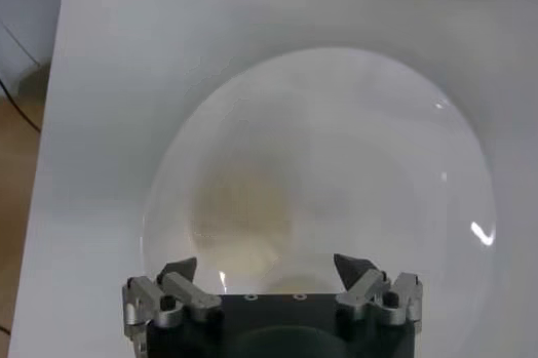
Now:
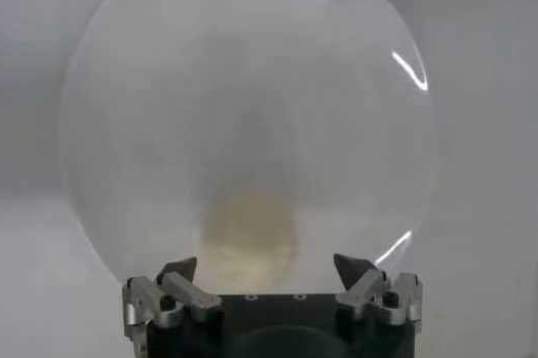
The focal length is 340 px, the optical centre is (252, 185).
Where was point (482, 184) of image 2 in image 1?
[531, 300]
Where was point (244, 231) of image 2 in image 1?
hidden
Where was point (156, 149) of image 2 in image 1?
[224, 233]
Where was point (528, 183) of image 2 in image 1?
out of view
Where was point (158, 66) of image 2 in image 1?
[240, 158]
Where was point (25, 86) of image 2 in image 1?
[117, 161]
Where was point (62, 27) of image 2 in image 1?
[159, 111]
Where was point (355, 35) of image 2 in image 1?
[429, 147]
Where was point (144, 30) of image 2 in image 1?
[234, 126]
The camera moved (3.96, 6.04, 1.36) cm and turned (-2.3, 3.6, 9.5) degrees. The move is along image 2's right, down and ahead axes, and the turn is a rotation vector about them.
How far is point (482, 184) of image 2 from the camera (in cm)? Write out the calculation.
Match in image 1: (531, 300)
Lens distortion: small
Without the rotation = (531, 300) rotated by (2.3, -3.6, -9.5) degrees = (507, 237)
Parallax in y = 237 - 184 = 53 px
Pixels from centre = 237 - 185 = 52 px
Depth = (focal length * move down - pixels from centre * move ahead) / parallax = (340 * 6.04 - 52 * 1.36) / 53 = (2053.6 - 70.72) / 53 = 1982.88 / 53 = 37.4 cm
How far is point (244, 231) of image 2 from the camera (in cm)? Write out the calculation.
Match in image 1: hidden, so can't triangulate
Depth ≈ 28.7 cm
